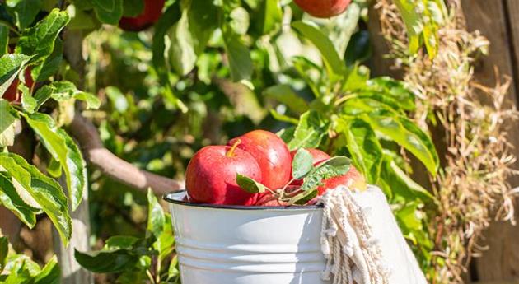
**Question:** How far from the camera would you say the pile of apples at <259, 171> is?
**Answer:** 1328 millimeters

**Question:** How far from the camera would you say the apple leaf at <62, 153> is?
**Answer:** 1308 millimeters

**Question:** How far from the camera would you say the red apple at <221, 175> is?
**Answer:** 1309 millimeters

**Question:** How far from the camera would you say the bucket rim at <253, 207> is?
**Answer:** 1271 millimeters

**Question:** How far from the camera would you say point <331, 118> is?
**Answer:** 1655 millimeters

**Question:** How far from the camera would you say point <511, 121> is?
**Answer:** 1786 millimeters

